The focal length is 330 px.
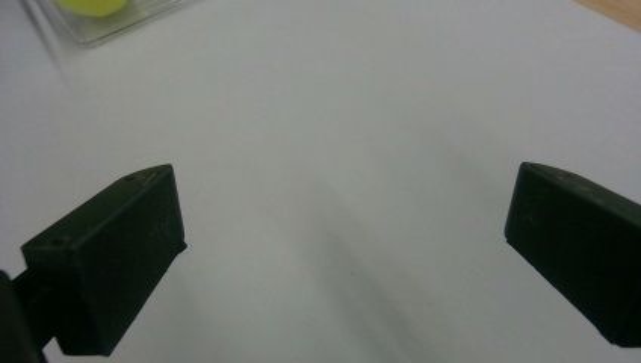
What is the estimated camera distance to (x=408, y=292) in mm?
169

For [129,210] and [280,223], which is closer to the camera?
[129,210]

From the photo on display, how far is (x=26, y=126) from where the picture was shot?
0.758 ft

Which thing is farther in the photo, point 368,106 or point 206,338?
point 368,106

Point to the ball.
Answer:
[89, 5]

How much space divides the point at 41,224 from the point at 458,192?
9.76 inches

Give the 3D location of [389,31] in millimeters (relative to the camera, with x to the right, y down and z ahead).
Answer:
(58, -125, 272)

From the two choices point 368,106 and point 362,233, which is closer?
point 362,233

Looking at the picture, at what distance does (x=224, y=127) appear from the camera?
0.226m

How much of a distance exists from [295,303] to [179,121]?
0.486 feet

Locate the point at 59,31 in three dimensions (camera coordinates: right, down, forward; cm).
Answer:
(-22.6, -13.0, 28.3)

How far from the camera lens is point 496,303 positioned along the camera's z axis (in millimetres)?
165

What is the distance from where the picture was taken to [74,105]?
239mm

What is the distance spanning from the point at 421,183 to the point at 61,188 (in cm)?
22.4

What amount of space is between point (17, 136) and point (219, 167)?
14.8 cm

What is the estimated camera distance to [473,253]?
0.583ft

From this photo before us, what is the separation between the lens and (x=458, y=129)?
0.722 feet

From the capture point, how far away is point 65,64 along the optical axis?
262 millimetres
